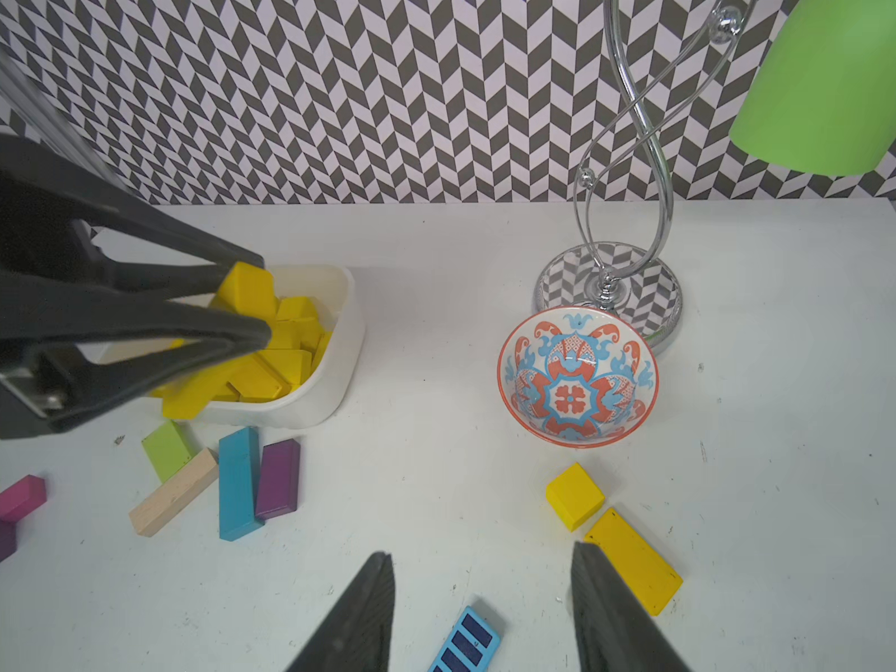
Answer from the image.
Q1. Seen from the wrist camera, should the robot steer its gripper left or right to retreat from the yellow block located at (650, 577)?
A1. Left.

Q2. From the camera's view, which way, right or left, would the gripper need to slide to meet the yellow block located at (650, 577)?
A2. Right.

